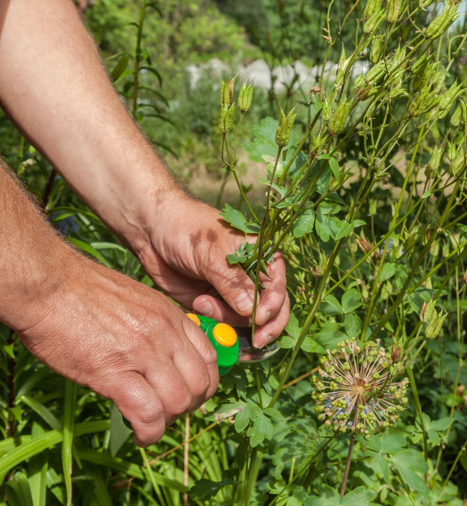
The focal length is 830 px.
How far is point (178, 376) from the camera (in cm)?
76.5
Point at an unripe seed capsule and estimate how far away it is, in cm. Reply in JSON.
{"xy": [339, 118], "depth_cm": 62.4}
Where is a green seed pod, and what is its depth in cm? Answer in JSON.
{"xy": [285, 128], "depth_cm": 62.6}
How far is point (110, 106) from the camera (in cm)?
98.6
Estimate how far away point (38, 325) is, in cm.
73.3
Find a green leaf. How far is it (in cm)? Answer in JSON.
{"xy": [69, 434], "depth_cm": 98.2}
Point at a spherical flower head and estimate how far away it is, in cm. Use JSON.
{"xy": [359, 388], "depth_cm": 75.0}
